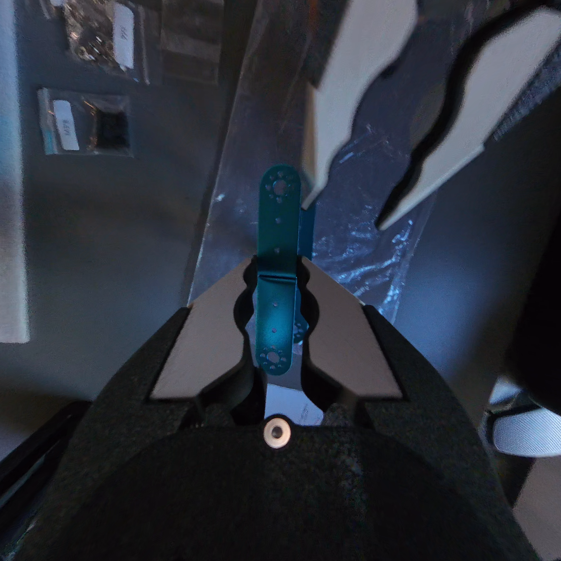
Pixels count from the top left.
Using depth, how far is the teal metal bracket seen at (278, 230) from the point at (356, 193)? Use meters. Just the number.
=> 0.096
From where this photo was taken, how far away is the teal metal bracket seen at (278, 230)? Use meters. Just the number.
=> 0.137
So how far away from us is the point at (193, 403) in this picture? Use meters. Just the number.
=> 0.061
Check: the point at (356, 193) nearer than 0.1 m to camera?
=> No
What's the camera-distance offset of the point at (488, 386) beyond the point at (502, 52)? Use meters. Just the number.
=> 0.152
